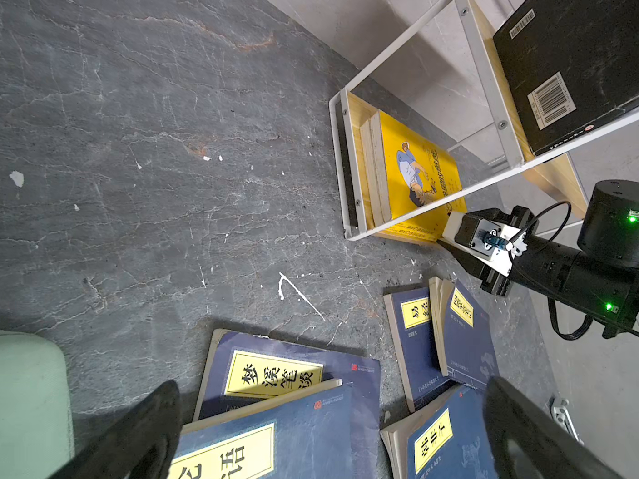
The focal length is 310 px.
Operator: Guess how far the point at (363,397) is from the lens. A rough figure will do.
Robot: Approx. 31 centimeters.
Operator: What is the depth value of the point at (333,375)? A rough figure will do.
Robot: Approx. 30 centimeters.
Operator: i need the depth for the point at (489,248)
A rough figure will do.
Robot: Approx. 33 centimeters.
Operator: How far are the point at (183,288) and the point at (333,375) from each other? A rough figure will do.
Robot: Approx. 16 centimeters.
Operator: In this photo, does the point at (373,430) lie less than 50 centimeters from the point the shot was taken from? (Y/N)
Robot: Y.
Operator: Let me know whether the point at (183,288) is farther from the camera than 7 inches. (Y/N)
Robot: Y.
